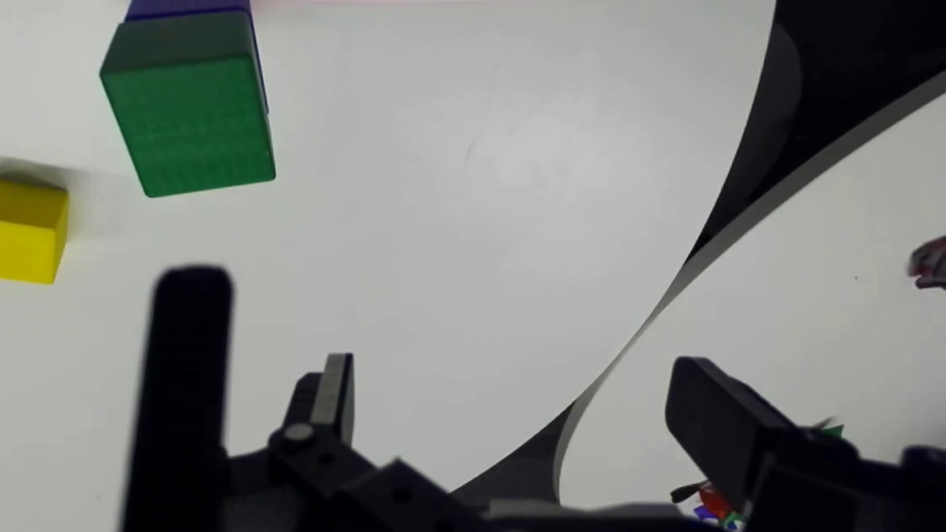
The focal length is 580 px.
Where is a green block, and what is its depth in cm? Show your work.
Position in the image: (180, 77)
Edges: (115, 114), (261, 91)
Apparent size = sqrt((261 - 115)**2 + (114 - 91)**2) = 148 px
True size ~ 4.9 cm
Distance from the camera = focal length * true size / apparent size = 580 * 4.9 / 148 = 19.2 cm
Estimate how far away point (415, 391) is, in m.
0.672
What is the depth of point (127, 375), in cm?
55.0
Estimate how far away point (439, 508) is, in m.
0.086
